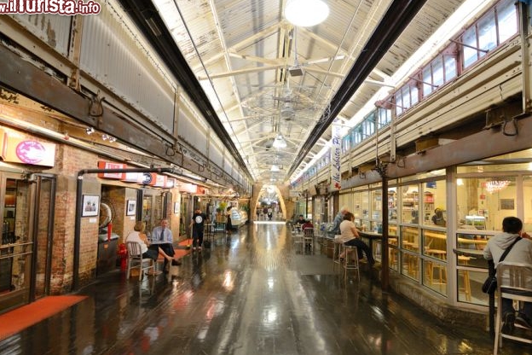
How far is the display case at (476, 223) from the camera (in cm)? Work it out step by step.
Opposite edges: (465, 222), (485, 222)
True size: about 30.2 cm
Size in pixels = 485 - 465 = 20 px
Focal length: about 290 px
Distance = focal length * true size / size in pixels = 290 * 30.2 / 20 = 437.9 cm
